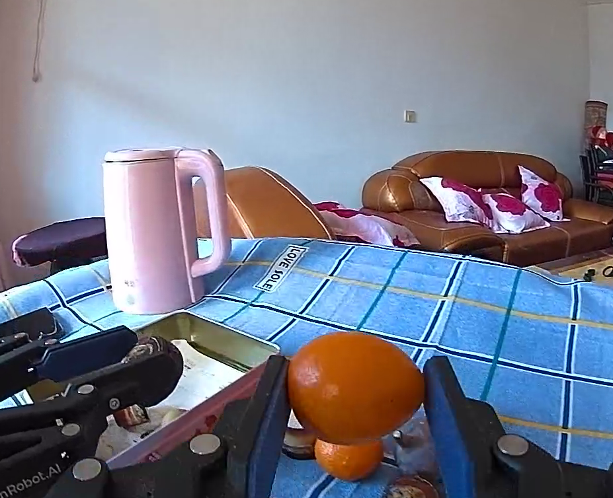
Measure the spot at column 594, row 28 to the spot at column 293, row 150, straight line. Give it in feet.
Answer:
12.5 feet
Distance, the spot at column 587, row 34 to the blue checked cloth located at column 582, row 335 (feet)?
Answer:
15.7 feet
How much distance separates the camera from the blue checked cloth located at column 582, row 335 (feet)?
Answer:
1.1 feet
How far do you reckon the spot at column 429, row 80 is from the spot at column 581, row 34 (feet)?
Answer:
7.9 feet
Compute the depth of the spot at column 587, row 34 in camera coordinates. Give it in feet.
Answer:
10.8 feet
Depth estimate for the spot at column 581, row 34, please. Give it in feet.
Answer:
10.6 feet
